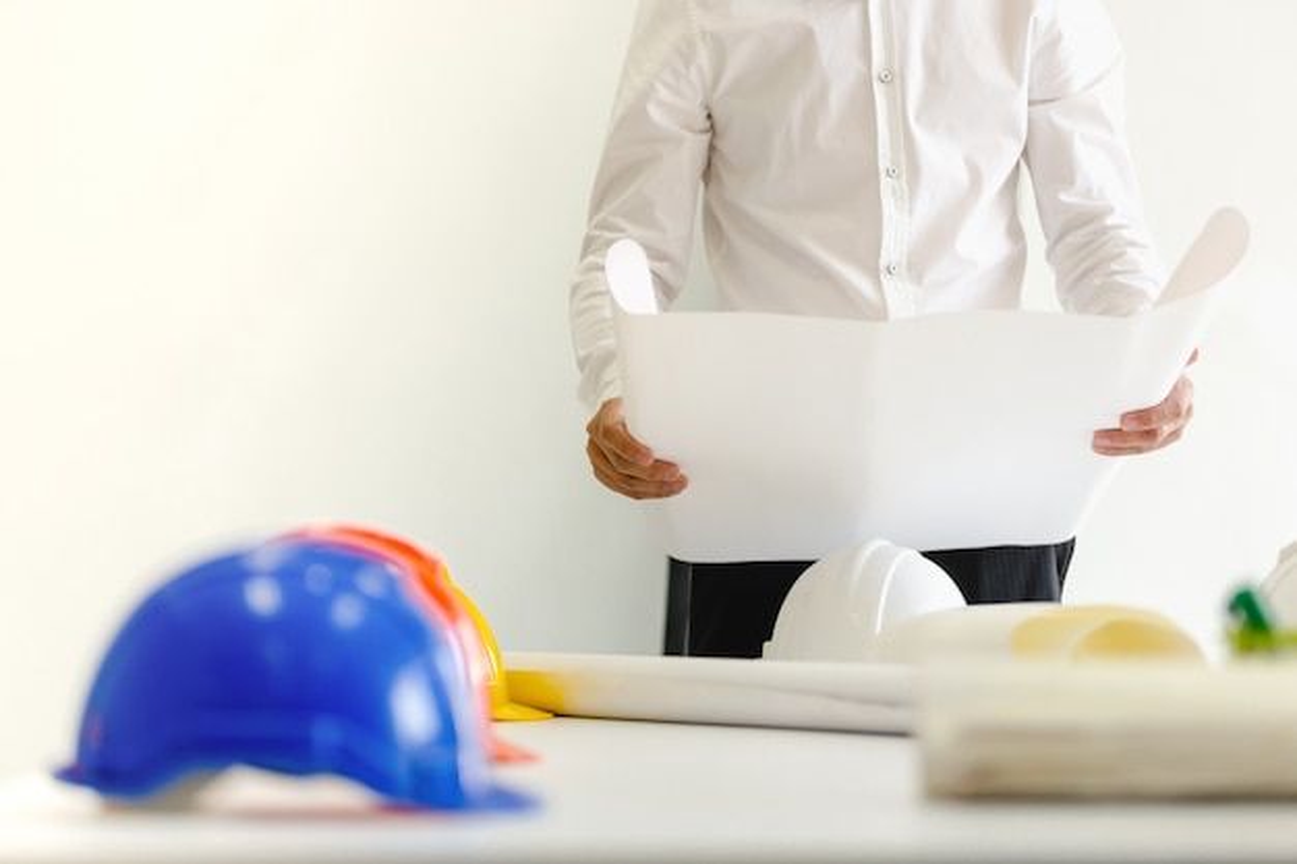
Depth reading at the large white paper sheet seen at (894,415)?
Approximately 2.61 m.
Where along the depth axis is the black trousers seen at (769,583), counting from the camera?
Approximately 3.02 m.
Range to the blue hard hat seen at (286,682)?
Approximately 1.57 m.
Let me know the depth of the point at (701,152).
Approximately 3.28 m.
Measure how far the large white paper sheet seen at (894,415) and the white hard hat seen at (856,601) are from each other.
Approximately 0.31 m.
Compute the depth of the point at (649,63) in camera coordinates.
Approximately 3.29 m.
